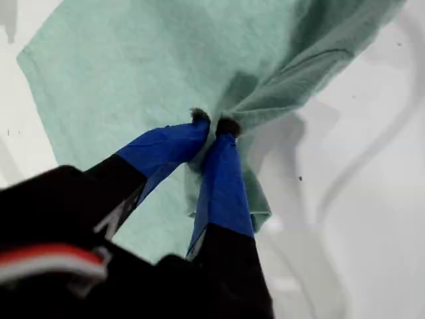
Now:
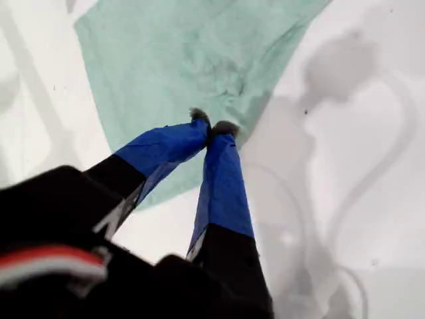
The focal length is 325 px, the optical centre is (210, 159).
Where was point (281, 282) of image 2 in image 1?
out of view
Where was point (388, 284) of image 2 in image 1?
out of view
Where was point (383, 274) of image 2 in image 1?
out of view
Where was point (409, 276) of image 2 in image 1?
out of view
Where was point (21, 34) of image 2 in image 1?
out of view
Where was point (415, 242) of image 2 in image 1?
out of view
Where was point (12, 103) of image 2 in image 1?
out of view
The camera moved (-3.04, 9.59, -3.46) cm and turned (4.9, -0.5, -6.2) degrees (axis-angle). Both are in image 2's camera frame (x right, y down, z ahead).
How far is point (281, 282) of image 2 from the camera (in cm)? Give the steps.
Same point in image 1: out of view, so can't triangulate
Depth by eye ≈ 28.6 cm
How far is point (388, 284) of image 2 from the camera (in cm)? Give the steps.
Same point in image 1: out of view, so can't triangulate
Depth by eye ≈ 24.9 cm
